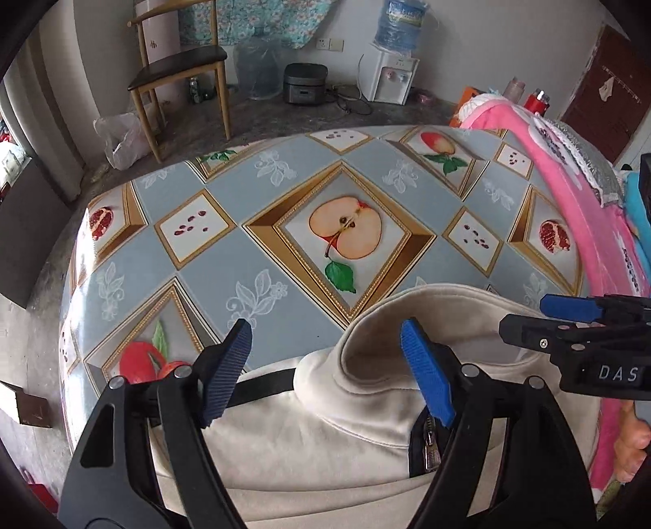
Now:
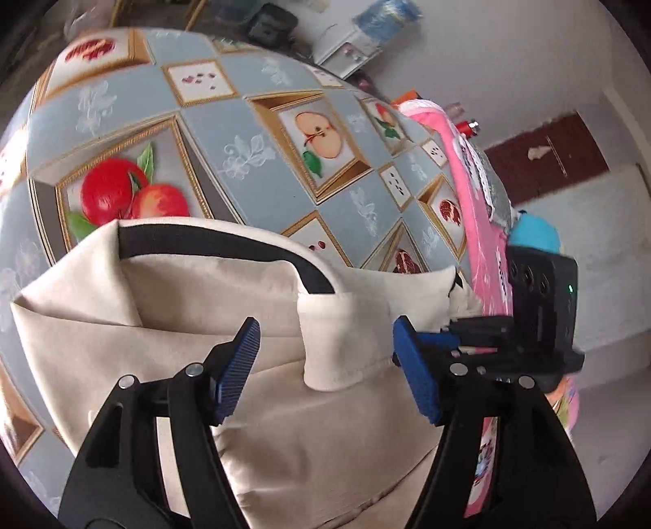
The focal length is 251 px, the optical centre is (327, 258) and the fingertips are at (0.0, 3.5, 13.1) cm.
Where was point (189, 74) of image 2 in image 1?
[180, 222]
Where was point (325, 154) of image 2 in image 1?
[358, 252]
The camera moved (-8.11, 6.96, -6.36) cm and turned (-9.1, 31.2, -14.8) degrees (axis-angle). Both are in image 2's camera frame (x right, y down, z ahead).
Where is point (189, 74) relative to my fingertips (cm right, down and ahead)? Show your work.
Match in image 1: (180, 222)
Lens distortion: large, but it mostly cancels out here
Corrected for the turn = (180, 222) rotated by (9.1, -31.2, 14.8) degrees = (-121, 32)
Disparity in x = -121 - 189 = -310 px
Pixels from centre = -121 - 327 = -448 px
Depth = (focal length × move right - pixels from centre × move ahead) / disparity = (251 × (-8.11) - (-448) × (-6.36)) / (-310) = (-2035.61 - 2849.28) / (-310) = -4884.89 / (-310) = 15.8 cm
Right of the camera ≈ -12.8 cm
Down from the camera ≈ -17.2 cm
Offset = (right, down, depth) - fingertips = (-12.8, -17.2, 15.8) - (0.0, 3.5, 13.1) = (-12.8, -20.7, 2.7) cm
Between the fingers? no
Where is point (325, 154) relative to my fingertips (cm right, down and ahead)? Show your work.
Match in image 1: (358, 252)
Lens distortion: small
Corrected for the turn = (358, 252) rotated by (9.1, -31.2, 14.8) degrees = (222, 199)
Disparity in x = 222 - 325 = -103 px
Pixels from centre = 222 - 327 = -105 px
Depth = (focal length × move right - pixels from centre × move ahead) / disparity = (251 × (-8.11) - (-105) × (-6.36)) / (-103) = (-2035.61 - 667.8) / (-103) = -2703.41 / (-103) = 26.2 cm
Right of the camera ≈ -0.2 cm
Down from the camera ≈ -11.7 cm
Offset = (right, down, depth) - fingertips = (-0.2, -11.7, 26.2) - (0.0, 3.5, 13.1) = (-0.2, -15.2, 13.1) cm
Between the fingers? no
